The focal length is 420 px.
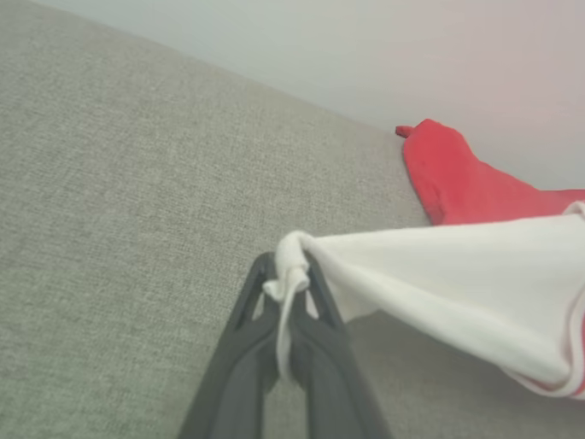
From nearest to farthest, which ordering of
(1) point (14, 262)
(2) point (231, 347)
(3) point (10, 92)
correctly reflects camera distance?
(2) point (231, 347), (1) point (14, 262), (3) point (10, 92)

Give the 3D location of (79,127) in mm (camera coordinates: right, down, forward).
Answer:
(-102, -44, 202)

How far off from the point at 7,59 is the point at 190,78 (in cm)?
10.2

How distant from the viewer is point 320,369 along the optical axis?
0.229 feet

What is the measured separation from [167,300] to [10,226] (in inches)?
2.49

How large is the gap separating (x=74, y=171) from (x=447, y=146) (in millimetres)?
261

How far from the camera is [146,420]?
122 millimetres

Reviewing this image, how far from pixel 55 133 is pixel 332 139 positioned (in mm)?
161

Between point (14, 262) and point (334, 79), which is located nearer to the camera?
point (14, 262)

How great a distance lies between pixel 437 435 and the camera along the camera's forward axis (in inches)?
5.86

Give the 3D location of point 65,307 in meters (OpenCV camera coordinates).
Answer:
(-0.075, 0.029, 0.137)

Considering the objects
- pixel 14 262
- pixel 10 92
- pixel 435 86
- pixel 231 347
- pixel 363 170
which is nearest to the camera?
pixel 231 347

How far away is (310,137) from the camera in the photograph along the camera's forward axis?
0.27 m

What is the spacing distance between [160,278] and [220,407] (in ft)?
0.34

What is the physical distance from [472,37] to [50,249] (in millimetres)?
439

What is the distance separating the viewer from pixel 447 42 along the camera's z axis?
1.432ft

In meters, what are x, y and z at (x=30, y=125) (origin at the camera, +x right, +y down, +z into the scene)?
(-0.121, -0.043, 0.193)

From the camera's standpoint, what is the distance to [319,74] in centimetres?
47.1

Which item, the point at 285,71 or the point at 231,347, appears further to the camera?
the point at 285,71

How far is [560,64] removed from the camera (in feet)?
1.44

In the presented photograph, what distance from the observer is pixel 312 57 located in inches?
18.09

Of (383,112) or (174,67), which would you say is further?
(383,112)

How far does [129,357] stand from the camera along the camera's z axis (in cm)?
13.3
